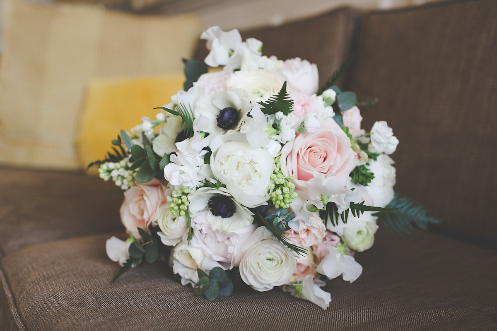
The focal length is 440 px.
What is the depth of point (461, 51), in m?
0.548
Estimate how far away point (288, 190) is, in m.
0.371
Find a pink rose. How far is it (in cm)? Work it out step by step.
Position in the image: (318, 156)
Endpoints: (281, 167), (349, 146)
Apparent span = sqrt((349 - 281)^2 + (167 - 146)^2) = 71 px
Real span ≈ 6.3 cm
Depth = focal length * real span / apparent span = 440 * 6.3 / 71 = 39.0 cm
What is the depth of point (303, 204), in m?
0.386
